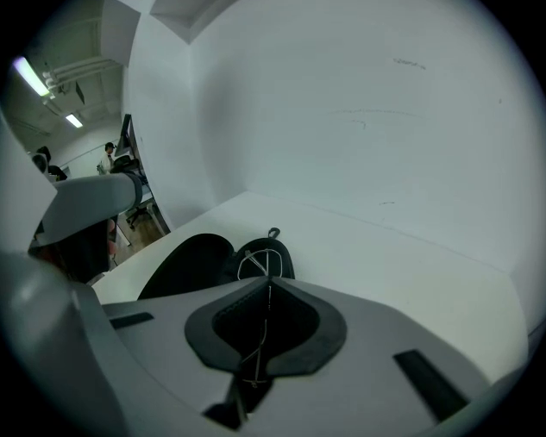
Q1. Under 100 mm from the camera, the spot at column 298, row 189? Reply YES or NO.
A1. NO

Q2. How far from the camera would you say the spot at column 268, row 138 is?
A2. About 259 mm

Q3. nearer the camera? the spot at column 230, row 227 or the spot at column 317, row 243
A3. The spot at column 317, row 243

